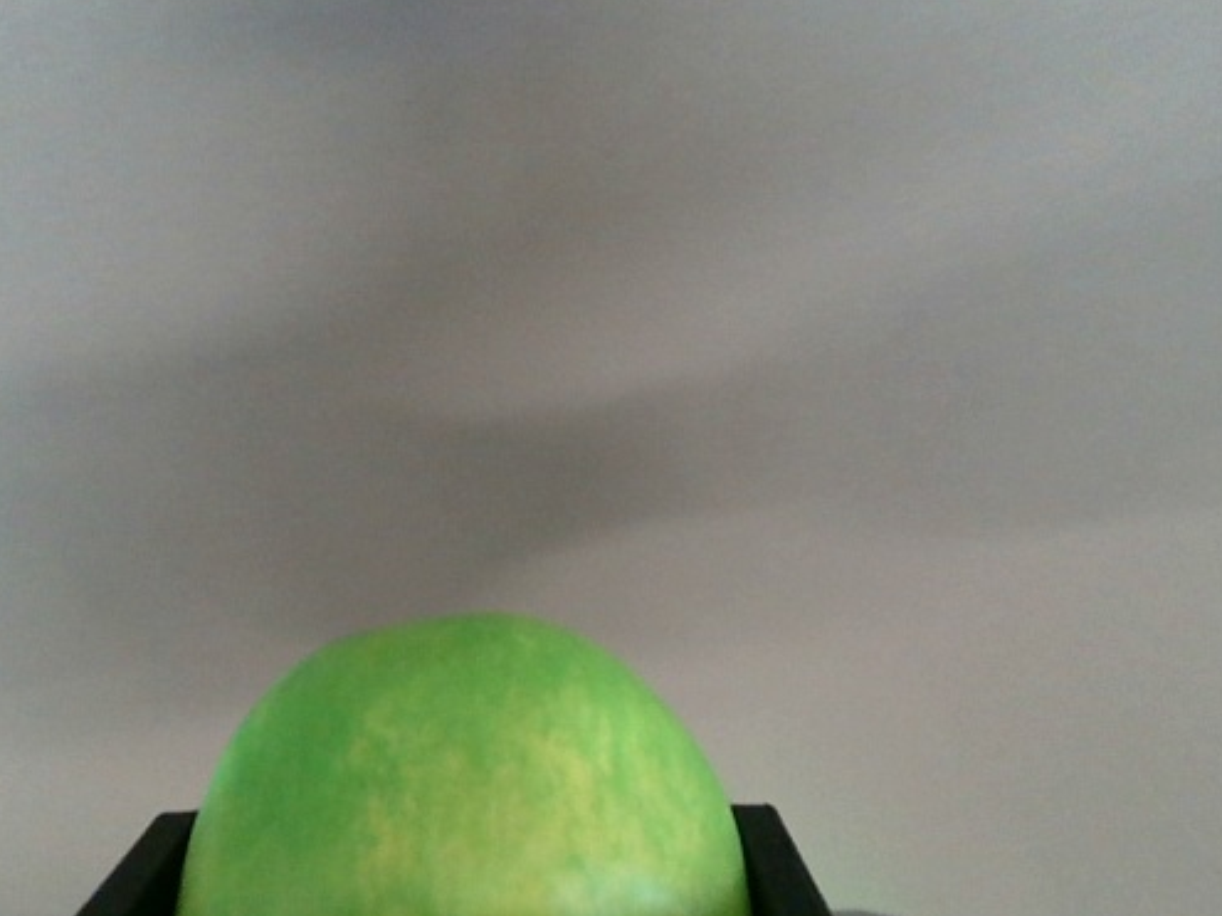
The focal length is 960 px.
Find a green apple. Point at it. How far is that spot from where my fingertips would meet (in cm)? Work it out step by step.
Where the fingertips would meet: at (468, 830), depth ≈ 16.4 cm
Green apple: at (462, 862), depth ≈ 10.9 cm
Forward = object depth − fingertip depth = 10.9 − 16.4 = -5.5 cm
Right of the fingertips ≈ 0.3 cm
Down from the fingertips ≈ -1.6 cm
Straight-line distance = √(forward² + right² + down²) = √((-5.5)² + 0.3² + (-1.6)²) = 5.7 cm
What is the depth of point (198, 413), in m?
0.262
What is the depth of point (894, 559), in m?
0.273
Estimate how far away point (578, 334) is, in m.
0.238
